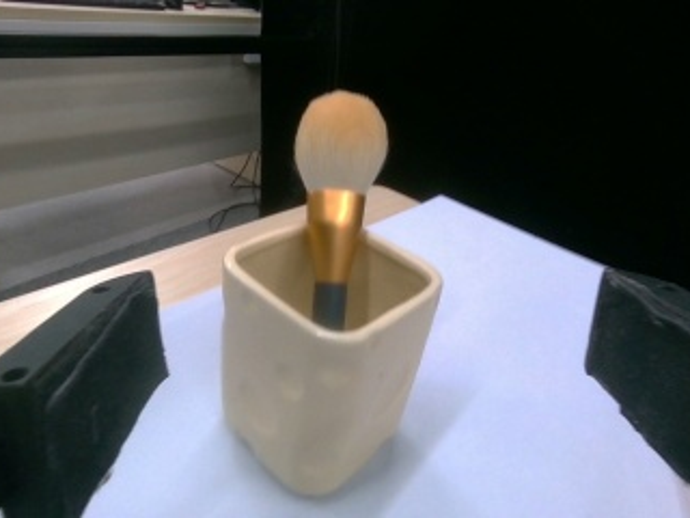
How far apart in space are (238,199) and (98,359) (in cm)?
200.6

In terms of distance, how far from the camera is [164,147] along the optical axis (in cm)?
150.4

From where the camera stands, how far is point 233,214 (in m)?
1.913

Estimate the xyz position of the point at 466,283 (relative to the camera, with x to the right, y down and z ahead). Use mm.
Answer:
(109, 22, 426)

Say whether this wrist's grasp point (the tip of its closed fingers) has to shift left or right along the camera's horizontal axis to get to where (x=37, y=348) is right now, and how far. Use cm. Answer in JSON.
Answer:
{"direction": "left", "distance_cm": 4.8}

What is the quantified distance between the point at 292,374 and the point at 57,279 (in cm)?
145.3

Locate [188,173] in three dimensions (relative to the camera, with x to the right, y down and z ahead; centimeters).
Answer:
(-67.2, -36.6, 198.4)

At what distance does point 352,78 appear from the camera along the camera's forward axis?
3.836 feet

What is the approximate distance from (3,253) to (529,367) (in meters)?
1.530

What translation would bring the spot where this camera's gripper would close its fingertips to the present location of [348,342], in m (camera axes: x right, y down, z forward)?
(-0.004, 0.023, 0.059)

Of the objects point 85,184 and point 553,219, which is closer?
point 553,219

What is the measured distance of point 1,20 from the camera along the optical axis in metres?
0.982

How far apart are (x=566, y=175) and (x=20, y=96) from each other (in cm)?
125.0

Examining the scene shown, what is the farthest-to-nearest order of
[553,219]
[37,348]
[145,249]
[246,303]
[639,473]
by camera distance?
[145,249], [553,219], [639,473], [246,303], [37,348]

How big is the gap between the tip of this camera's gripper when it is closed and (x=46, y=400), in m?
0.071

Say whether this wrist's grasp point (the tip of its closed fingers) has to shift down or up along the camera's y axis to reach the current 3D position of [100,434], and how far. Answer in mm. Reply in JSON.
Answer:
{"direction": "down", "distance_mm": 20}

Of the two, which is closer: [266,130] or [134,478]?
[134,478]

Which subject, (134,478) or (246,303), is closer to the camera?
(246,303)

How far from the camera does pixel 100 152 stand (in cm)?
134.2

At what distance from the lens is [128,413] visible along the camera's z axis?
7.9 cm

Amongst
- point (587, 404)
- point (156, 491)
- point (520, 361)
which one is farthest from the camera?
point (520, 361)

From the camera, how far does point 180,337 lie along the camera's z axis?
310mm

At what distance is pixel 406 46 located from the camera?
0.995 metres

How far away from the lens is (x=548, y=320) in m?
0.396

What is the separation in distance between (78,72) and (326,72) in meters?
0.657

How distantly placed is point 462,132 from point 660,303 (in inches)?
35.69

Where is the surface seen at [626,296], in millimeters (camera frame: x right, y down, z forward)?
(50, 7, 85)
